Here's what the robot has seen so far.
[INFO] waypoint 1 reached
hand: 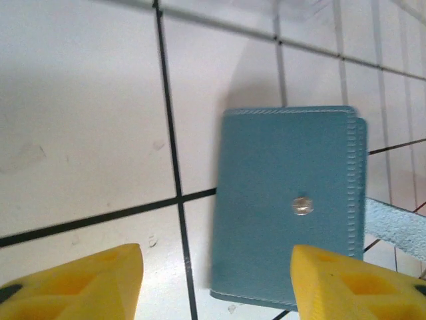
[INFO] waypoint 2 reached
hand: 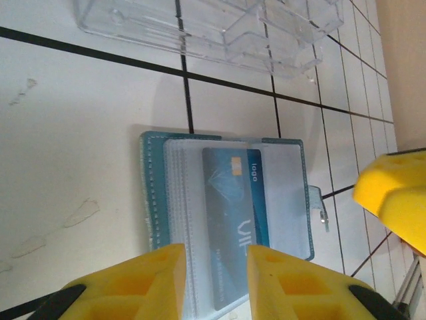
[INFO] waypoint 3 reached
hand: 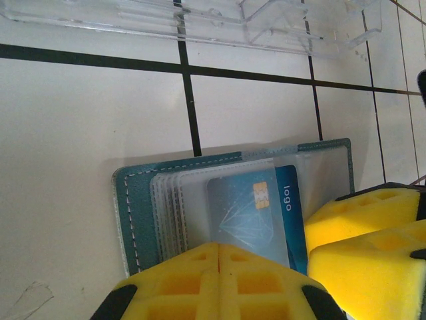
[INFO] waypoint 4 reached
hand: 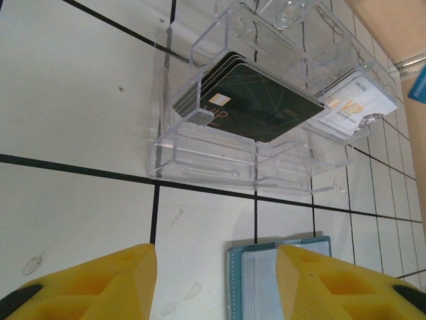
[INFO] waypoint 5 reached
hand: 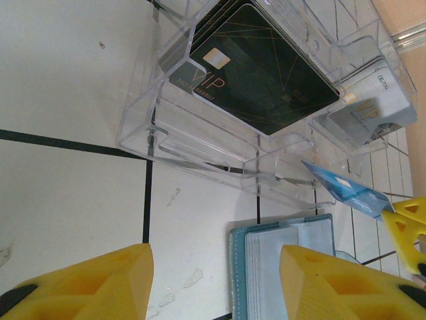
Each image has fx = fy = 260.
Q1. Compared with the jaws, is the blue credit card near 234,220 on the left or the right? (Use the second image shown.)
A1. right

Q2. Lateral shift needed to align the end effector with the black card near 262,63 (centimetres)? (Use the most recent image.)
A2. right: 2.4

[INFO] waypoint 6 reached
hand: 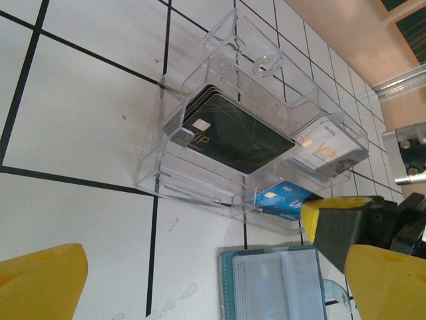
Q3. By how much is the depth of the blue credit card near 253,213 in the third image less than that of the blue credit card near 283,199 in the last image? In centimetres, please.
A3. 13.8

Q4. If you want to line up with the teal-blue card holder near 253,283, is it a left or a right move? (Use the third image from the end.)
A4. right

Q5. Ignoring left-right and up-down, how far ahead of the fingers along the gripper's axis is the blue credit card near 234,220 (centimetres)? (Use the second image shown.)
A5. 5.7

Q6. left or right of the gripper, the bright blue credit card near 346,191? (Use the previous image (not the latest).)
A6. right

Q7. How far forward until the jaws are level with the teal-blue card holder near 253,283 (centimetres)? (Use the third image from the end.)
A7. 7.1

